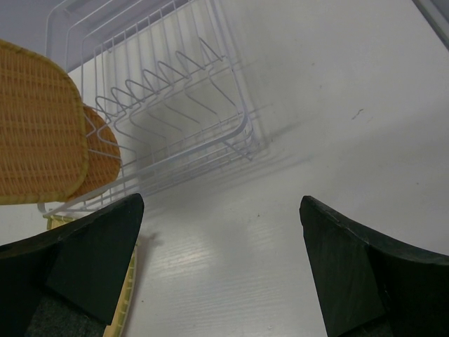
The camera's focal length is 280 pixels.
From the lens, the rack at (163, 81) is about 49.4 centimeters away.
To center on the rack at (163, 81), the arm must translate left.
